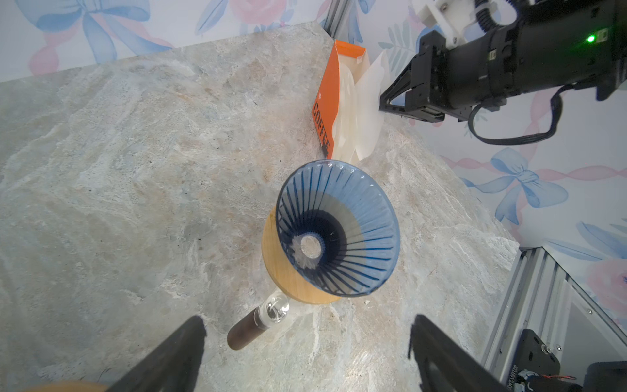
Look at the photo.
Q: For a vector drawn from the handle at <252, 331> to the white filter at <368, 101> in image coordinates, does its horizontal component point right or left?
A: Right.
Q: Suppose the handle at <252, 331> was the goal and the gripper had been traveling to the right as the camera sees it. Has it stopped short or overshot?
A: Overshot.
Q: Suppose a radar at the camera lens pinged once. Would the echo off the white filter at <368, 101> arrive before the echo off the handle at <252, 331>?
A: No.
